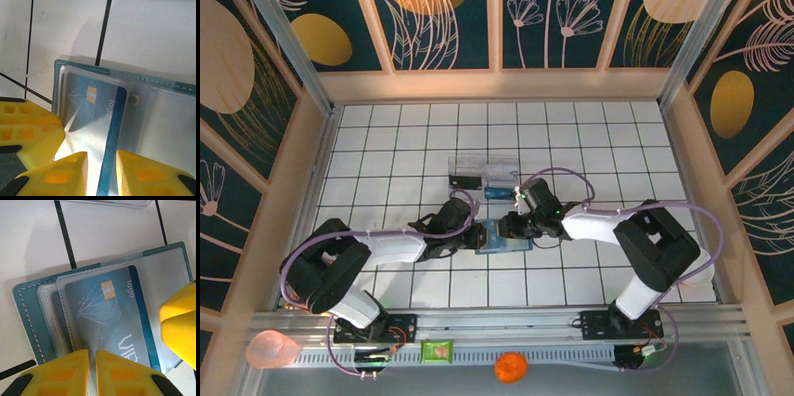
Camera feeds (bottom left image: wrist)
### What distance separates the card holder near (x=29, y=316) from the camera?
The card holder near (x=29, y=316) lies at roughly 8.4 centimetres from the camera.

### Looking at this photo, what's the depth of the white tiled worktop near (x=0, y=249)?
The distance from the camera to the white tiled worktop near (x=0, y=249) is 8.4 centimetres.

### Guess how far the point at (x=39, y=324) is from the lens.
The range from the camera to the point at (x=39, y=324) is 8.6 centimetres.

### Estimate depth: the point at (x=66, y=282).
The point at (x=66, y=282) has a depth from the camera of 9.0 centimetres.

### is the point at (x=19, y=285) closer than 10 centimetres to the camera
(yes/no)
yes

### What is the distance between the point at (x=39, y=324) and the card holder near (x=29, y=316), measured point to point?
The actual distance between the point at (x=39, y=324) and the card holder near (x=29, y=316) is close to 0.7 centimetres.

